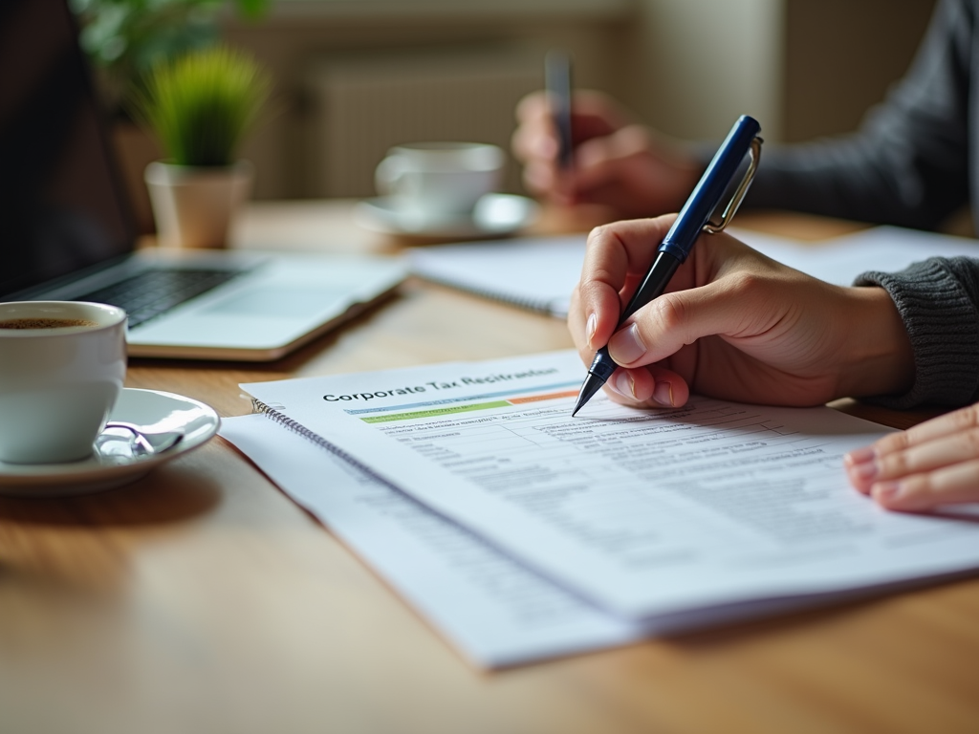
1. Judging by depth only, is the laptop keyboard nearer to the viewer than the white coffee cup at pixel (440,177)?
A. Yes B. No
A
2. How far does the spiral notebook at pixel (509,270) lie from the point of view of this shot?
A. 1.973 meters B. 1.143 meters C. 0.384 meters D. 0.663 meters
B
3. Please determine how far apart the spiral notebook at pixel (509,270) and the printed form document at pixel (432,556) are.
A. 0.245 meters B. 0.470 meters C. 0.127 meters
B
